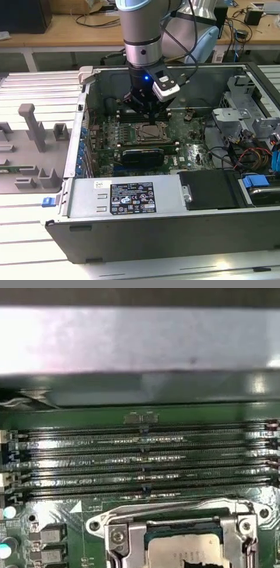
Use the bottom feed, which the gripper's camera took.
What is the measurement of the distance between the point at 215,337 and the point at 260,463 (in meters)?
0.162

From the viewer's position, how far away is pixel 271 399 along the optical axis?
0.185 meters

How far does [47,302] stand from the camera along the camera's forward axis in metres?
0.036

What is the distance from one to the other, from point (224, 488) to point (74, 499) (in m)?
0.082

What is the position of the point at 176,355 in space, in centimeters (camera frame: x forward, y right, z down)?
(3.7, 0.4, -0.8)

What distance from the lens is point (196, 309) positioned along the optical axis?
36 millimetres

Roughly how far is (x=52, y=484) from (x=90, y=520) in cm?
2.8

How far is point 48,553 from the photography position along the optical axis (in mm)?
180

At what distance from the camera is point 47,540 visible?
0.180 meters

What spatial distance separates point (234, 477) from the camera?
18.5 cm

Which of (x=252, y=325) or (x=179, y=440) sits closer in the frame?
(x=252, y=325)

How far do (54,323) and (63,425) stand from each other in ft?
0.505

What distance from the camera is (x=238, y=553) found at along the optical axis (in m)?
0.180

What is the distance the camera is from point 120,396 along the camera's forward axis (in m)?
0.178

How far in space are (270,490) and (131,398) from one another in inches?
3.70

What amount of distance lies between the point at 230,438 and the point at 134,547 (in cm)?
7.9

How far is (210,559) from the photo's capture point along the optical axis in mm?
179

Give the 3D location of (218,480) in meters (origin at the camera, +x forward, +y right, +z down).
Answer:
(0.185, 0.044, 0.029)

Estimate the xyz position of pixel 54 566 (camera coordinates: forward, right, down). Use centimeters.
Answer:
(18.3, -4.5, 7.3)

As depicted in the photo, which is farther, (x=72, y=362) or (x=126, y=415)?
(x=126, y=415)

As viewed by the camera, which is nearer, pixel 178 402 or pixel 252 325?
pixel 252 325
